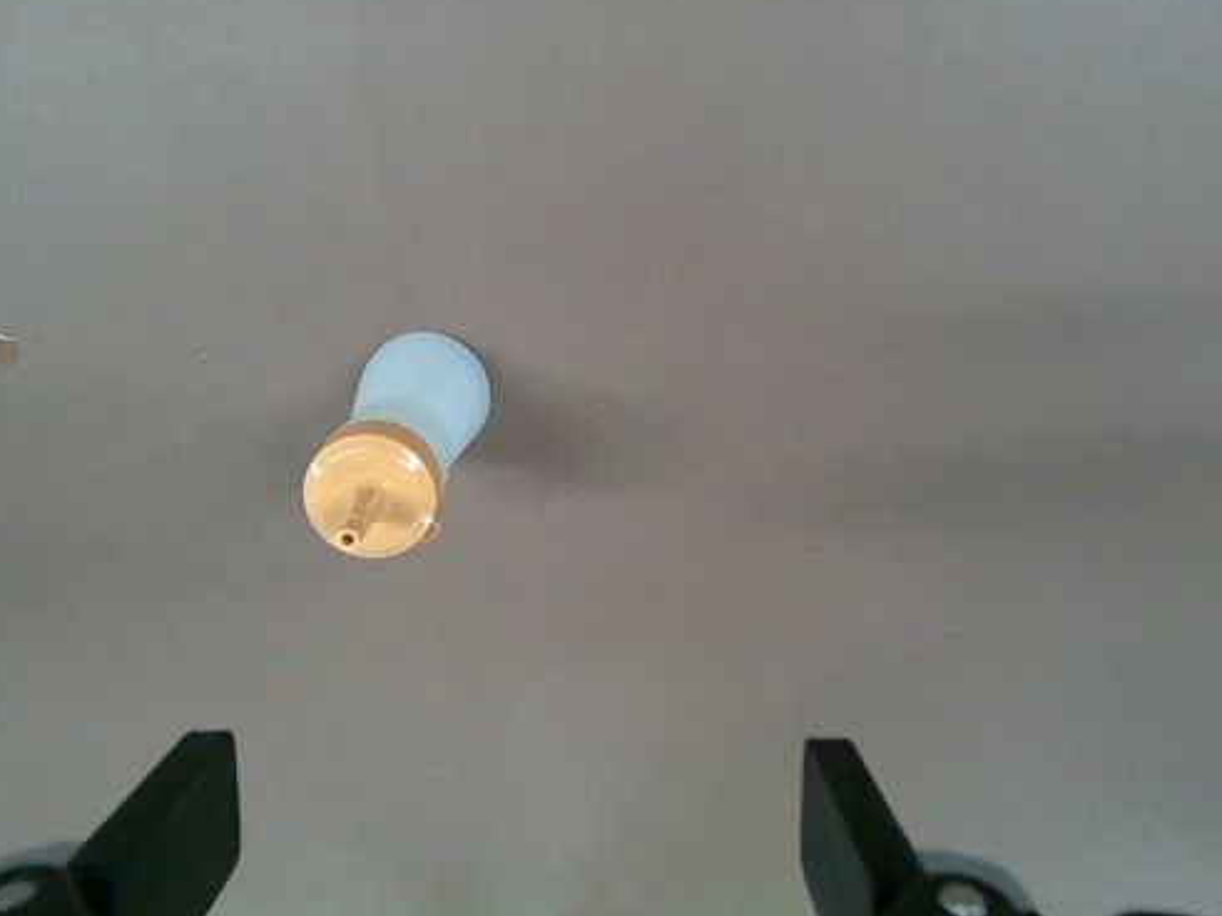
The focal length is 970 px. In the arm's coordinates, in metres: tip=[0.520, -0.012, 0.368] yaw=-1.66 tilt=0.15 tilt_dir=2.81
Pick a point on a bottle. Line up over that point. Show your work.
Bottle: at (404, 449)
Where the gripper would land: (588, 342)
Error right in the picture ≈ -0.066 m
Error up in the picture ≈ -0.011 m
Picture right, in the arm's axes = (cos(yaw), sin(yaw)) = (cos(-1.66), sin(-1.66)) = (-0.089, -0.996)
Picture up, in the arm's axes = (-sin(yaw), cos(yaw)) = (0.996, -0.089)
Move = error right × picture right + error up × picture up = -0.066 × (-0.089, -0.996) + (-0.011) × (0.996, -0.089) = (-0.005, 0.067) m
Goal = tip + move = (0.520, -0.012) + (-0.005, 0.067) = (0.515, 0.055) m
Length of the move = √((-0.005)² + 0.067²) = 0.067 m
Lined up already (within 0.02 m)? 0.067 ≥ 0.02, so no
